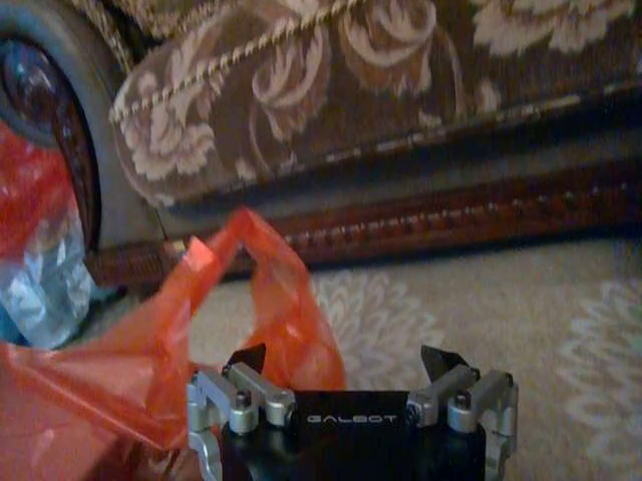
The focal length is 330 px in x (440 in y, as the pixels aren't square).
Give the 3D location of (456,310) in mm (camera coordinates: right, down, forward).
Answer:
(261, 94, 640)

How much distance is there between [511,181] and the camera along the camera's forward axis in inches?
23.02

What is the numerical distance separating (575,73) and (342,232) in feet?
1.376

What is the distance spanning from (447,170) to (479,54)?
186 millimetres

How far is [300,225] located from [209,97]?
263 mm

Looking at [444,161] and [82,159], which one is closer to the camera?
[444,161]

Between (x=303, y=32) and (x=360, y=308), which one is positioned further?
(x=360, y=308)

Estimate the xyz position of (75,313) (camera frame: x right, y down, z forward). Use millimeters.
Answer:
(-684, 138, 889)

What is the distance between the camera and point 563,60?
0.418 m

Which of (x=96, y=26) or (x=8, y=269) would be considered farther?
(x=8, y=269)

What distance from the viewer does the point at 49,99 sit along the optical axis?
67.9 cm

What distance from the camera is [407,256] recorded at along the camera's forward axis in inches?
30.91

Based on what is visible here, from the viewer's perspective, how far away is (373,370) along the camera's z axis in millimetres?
598

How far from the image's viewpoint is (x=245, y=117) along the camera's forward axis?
1.781 feet

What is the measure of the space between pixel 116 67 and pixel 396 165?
599 mm

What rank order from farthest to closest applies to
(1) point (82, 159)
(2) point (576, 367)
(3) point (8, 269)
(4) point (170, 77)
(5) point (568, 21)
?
1. (3) point (8, 269)
2. (1) point (82, 159)
3. (4) point (170, 77)
4. (2) point (576, 367)
5. (5) point (568, 21)

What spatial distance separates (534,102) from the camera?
441 mm

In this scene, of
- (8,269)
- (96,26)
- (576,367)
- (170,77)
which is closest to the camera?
(576,367)

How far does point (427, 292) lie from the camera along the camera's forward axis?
69.4cm

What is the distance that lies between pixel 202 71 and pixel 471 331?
585mm

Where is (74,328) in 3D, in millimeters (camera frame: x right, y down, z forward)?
(-690, 170, 893)

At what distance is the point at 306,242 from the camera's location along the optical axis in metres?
0.712

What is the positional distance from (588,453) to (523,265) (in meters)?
0.310
